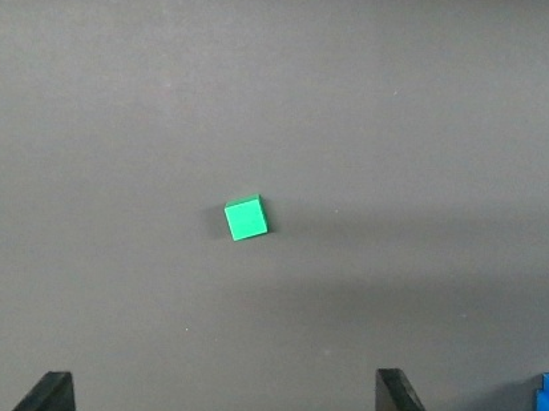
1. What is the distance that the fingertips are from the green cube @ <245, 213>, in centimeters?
about 35.8 centimeters
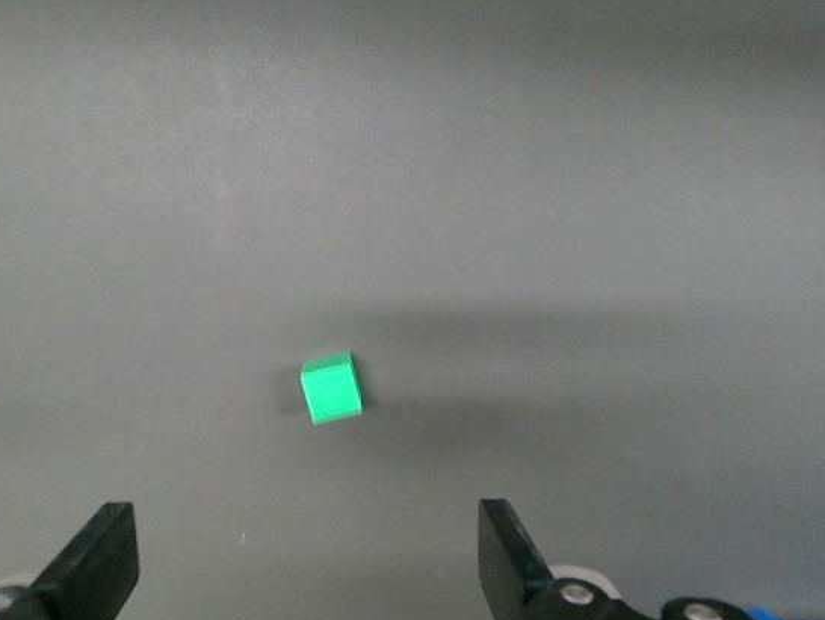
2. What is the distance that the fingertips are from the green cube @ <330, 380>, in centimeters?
about 23.4 centimeters
